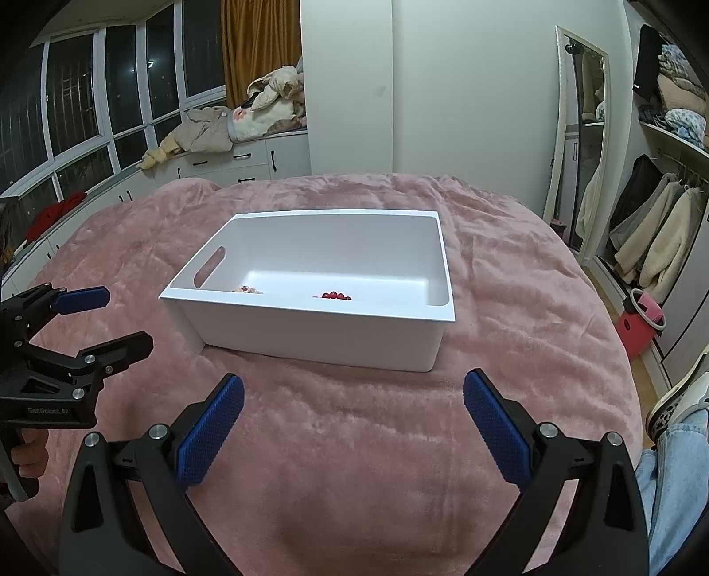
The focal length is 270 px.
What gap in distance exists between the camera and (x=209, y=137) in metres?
1.33

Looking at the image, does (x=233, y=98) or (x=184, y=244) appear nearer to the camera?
(x=184, y=244)

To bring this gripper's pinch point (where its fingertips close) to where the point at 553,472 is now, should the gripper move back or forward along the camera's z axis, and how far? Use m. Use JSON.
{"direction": "back", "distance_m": 0.084}

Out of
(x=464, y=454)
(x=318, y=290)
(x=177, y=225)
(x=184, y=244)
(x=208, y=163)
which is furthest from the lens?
(x=208, y=163)

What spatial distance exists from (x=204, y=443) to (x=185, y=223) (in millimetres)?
602

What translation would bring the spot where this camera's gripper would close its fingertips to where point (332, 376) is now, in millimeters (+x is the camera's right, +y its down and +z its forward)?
(-23, 47, 140)

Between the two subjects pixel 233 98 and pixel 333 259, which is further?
pixel 233 98

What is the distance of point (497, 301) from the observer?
318 mm

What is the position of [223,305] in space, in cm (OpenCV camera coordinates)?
(-12.4, 1.1, 23.8)

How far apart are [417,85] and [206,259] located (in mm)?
1131

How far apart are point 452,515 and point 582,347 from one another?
22.9 cm

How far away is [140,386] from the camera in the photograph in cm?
24.4

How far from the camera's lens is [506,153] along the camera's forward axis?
103.2cm

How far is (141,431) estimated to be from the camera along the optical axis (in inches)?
7.95

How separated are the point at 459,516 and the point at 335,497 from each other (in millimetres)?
100

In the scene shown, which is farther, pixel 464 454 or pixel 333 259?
pixel 333 259

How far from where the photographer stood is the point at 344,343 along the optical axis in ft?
0.81

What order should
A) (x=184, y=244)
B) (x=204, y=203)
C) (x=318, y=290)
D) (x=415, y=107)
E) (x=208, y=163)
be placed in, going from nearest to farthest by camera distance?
1. (x=318, y=290)
2. (x=184, y=244)
3. (x=204, y=203)
4. (x=415, y=107)
5. (x=208, y=163)

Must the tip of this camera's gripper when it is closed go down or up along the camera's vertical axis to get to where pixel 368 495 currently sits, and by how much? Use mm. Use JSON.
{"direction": "down", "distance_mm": 120}

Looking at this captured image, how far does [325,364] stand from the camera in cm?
27.8

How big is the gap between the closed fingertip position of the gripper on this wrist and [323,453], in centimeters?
12.7

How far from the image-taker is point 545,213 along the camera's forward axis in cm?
111.7

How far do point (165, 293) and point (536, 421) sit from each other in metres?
0.39

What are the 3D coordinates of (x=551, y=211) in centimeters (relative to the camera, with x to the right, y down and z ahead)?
(101.9, -42.9, 108.8)

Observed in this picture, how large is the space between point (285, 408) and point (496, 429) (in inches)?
8.38

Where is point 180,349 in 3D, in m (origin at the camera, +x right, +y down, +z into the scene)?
(-0.220, 0.070, 0.289)

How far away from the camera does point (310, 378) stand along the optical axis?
0.879ft
